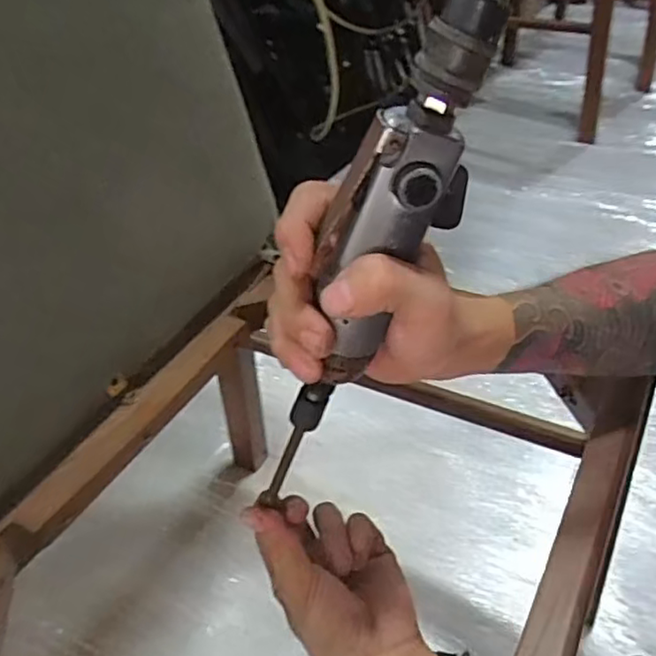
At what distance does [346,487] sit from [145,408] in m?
0.431

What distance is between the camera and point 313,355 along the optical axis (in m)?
0.303

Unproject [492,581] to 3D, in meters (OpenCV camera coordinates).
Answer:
(0.201, 0.306, 0.786)

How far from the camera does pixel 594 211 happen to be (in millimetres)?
1387

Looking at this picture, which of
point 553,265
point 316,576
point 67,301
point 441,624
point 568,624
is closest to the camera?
point 568,624

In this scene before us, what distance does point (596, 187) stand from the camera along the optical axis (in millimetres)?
1432

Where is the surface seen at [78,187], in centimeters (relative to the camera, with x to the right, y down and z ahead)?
(-17.1, -9.7, 45.1)

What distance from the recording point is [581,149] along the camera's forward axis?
1.547 m

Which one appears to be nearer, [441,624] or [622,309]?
[622,309]

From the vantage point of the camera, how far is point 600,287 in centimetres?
38.2

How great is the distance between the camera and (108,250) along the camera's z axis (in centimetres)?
47.9

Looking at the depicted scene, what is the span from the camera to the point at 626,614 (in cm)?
74.6

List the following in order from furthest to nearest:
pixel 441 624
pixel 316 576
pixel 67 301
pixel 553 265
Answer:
1. pixel 553 265
2. pixel 441 624
3. pixel 67 301
4. pixel 316 576

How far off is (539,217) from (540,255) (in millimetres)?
131

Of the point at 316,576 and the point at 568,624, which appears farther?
the point at 316,576

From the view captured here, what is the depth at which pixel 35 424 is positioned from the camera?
46.4cm

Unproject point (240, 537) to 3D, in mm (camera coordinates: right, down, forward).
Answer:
(-109, 264, 838)

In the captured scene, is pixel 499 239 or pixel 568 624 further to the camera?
pixel 499 239

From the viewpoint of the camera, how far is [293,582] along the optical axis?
0.392 m

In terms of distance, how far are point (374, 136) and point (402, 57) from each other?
2.679m

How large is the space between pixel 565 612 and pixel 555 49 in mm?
2074

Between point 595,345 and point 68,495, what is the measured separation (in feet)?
1.195

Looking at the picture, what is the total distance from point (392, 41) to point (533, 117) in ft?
3.257
